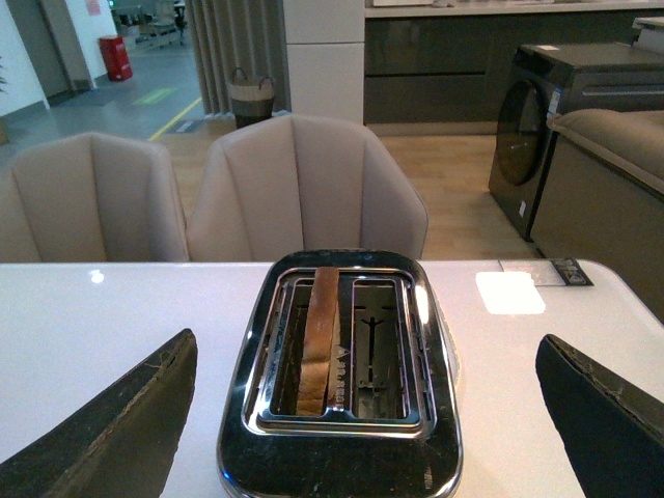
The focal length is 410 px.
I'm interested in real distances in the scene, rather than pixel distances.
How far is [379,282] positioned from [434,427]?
147 mm

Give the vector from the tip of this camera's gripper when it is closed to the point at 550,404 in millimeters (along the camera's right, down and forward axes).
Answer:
(43, 12, -6)

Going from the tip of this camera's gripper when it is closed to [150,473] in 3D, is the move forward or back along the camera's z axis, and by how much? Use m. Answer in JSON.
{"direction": "back", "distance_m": 0.020}

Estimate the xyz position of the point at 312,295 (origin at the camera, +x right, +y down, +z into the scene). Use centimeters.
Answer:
(-1.4, 3.0, 30.0)

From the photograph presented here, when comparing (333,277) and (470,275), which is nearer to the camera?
(333,277)

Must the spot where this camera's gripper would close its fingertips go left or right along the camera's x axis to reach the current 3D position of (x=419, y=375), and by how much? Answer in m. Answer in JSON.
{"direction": "right", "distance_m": 0.052}

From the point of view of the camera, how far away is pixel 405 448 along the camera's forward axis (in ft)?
0.77

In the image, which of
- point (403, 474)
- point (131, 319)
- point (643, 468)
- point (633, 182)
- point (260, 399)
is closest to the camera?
point (643, 468)

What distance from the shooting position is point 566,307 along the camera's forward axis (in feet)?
2.03

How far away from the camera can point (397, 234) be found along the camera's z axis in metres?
0.88

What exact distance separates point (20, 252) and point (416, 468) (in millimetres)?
931

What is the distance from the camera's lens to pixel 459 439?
241 millimetres

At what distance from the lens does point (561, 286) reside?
65.9 centimetres

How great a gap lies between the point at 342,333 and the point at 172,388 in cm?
23.3

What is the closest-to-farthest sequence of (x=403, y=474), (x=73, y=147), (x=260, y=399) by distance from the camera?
1. (x=403, y=474)
2. (x=260, y=399)
3. (x=73, y=147)

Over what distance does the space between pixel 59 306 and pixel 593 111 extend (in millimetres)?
1838

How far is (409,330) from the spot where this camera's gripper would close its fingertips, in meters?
0.23

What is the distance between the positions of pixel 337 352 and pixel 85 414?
23.3cm

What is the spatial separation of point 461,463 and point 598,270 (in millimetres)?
606

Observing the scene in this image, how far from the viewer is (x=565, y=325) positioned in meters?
0.59

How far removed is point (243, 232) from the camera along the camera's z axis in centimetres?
86.1

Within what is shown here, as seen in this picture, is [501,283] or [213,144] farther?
[213,144]

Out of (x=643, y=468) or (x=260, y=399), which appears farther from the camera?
(x=260, y=399)

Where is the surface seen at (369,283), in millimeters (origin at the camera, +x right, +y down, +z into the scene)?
(34, 27, 370)

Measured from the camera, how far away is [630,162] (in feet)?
4.34

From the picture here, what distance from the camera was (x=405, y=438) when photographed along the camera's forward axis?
0.24 metres

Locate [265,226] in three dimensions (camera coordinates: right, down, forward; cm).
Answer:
(-14.3, -5.8, 88.4)
